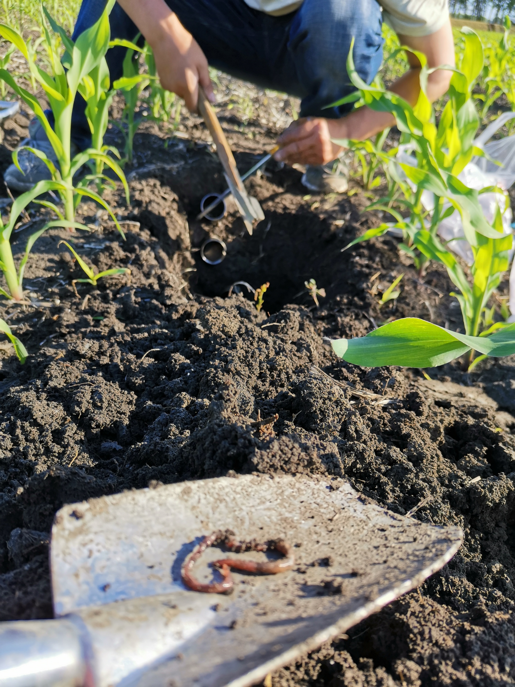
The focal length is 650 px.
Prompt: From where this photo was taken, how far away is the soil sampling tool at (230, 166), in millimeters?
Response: 946 millimeters

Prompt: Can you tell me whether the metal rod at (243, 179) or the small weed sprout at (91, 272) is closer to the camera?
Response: the small weed sprout

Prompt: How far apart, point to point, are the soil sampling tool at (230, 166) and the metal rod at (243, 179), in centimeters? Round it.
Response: 17 centimeters

